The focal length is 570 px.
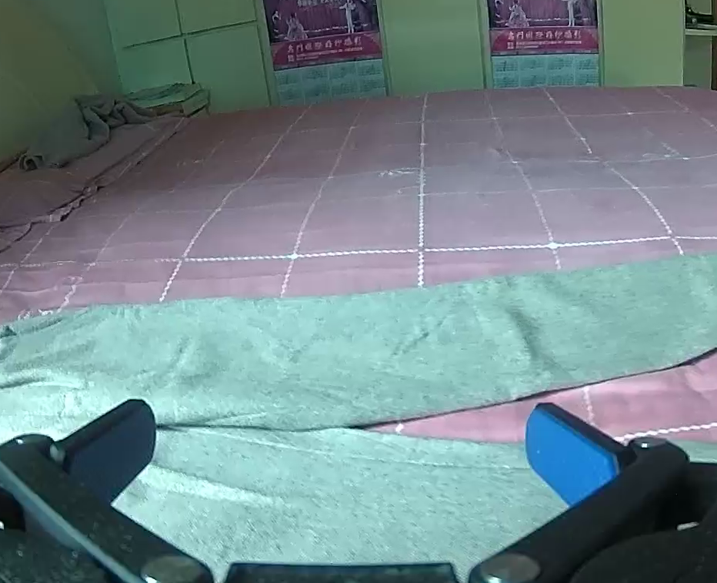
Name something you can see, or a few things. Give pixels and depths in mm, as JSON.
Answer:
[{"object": "pants", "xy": [358, 342], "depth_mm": 544}]

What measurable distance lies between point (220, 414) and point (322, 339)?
0.143m

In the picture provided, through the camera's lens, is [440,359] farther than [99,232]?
No

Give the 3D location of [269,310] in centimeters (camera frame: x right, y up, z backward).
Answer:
(-9.5, -2.1, -61.1)

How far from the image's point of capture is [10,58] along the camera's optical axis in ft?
4.169

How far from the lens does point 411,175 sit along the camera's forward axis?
899mm

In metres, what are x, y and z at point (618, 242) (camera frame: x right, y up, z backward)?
(0.309, 0.056, -0.633)

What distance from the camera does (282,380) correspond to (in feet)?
1.645

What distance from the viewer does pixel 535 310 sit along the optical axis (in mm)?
545

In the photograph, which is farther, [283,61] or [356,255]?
[283,61]

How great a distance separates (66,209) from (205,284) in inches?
18.61

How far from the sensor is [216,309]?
0.624m

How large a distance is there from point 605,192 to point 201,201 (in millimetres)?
625

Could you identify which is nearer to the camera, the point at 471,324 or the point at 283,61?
the point at 471,324

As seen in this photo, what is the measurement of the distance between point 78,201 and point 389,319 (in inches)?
28.98

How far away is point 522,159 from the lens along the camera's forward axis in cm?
90.3

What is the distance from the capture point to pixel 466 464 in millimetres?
388

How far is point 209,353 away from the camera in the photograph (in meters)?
0.561
